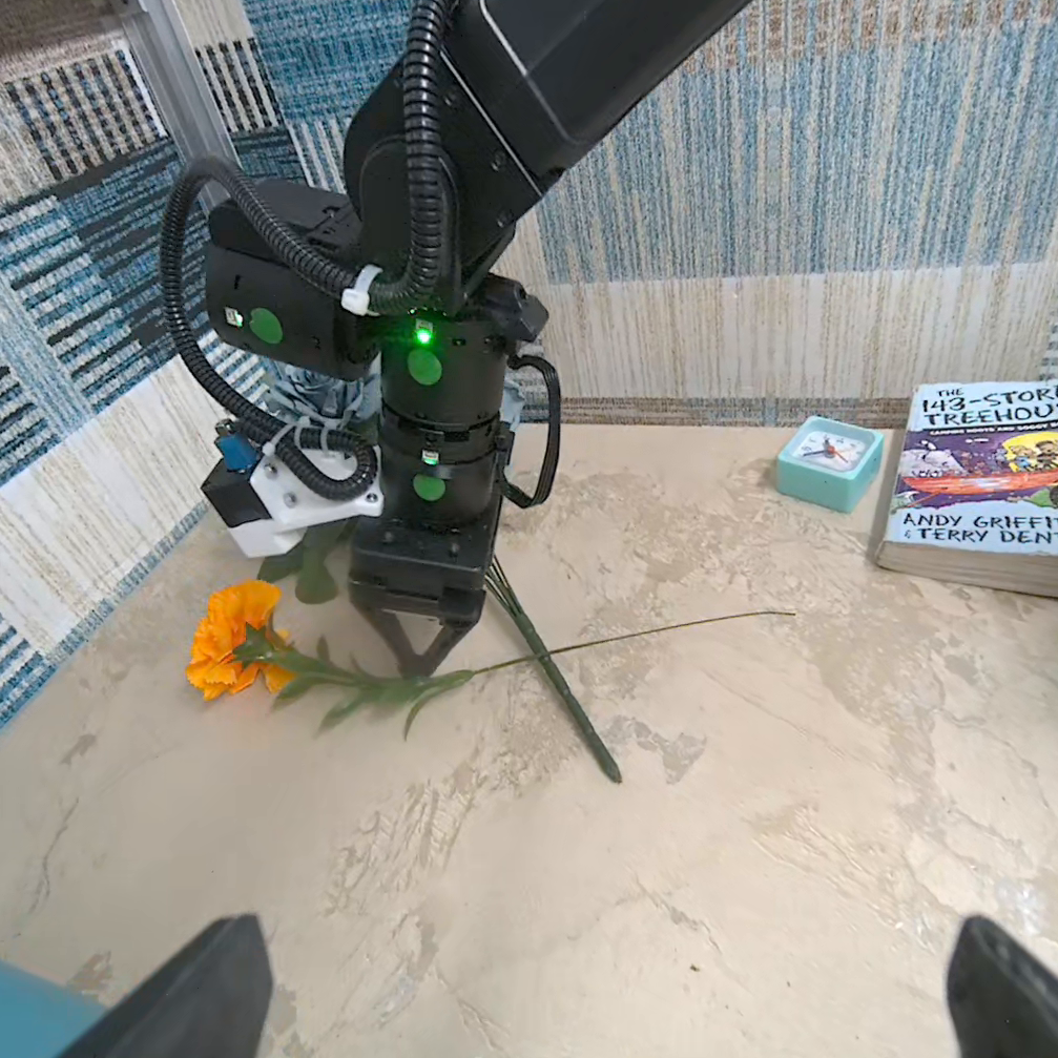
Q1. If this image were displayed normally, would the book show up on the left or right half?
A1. right

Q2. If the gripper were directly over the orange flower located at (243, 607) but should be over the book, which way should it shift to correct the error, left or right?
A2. right

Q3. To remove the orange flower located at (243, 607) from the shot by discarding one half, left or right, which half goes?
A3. left

